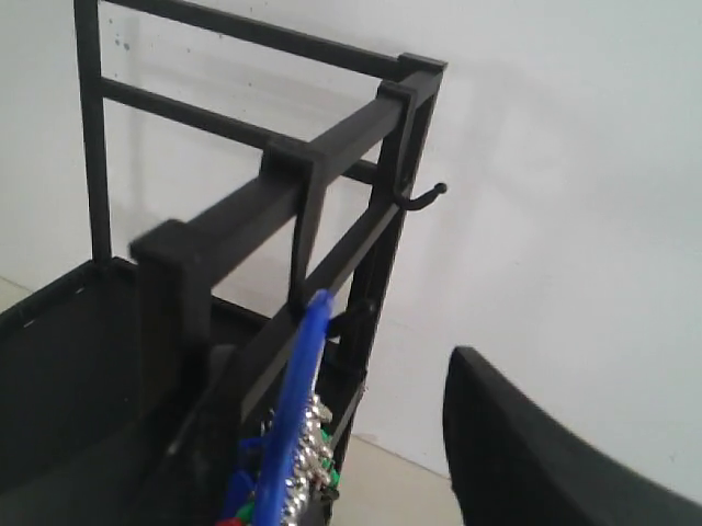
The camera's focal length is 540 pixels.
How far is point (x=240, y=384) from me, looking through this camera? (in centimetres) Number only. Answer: 11.3
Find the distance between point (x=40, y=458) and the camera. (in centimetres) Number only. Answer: 28.9
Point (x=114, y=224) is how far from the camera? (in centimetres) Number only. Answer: 55.8
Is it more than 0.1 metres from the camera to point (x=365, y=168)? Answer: yep
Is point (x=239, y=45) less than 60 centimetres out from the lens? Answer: yep
